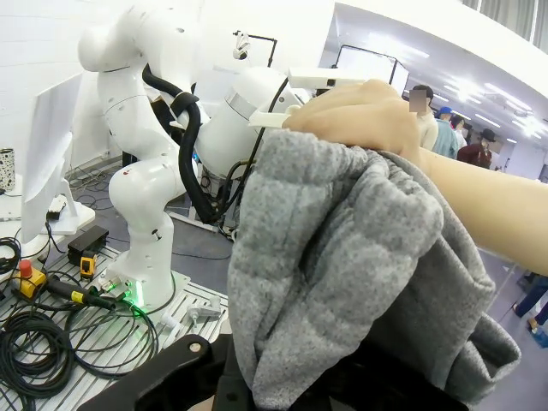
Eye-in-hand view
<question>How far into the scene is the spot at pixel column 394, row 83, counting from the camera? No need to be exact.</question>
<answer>402cm.</answer>
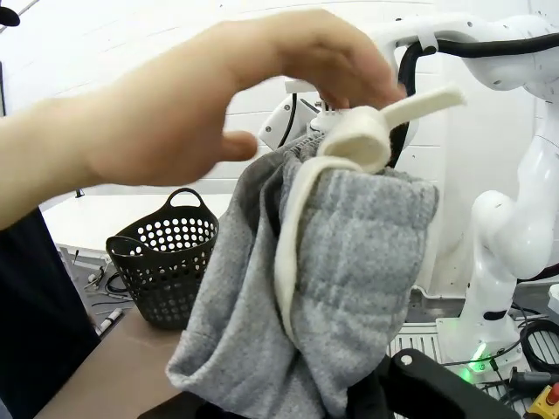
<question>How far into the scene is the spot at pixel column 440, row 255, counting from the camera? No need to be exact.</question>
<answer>176cm.</answer>
